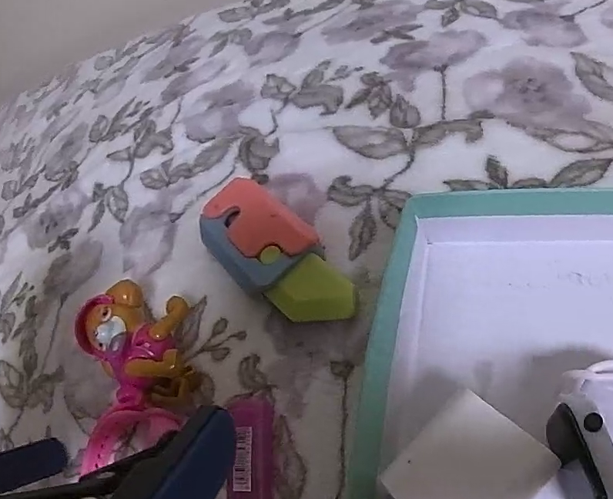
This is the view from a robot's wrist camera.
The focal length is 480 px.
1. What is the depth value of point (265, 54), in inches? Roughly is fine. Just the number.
15
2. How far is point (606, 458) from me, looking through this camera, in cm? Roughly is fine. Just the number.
10
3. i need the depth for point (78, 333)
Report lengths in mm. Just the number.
223
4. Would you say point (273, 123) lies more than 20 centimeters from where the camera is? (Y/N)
Y
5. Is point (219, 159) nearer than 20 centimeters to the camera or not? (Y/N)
N
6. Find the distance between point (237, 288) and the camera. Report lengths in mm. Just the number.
240
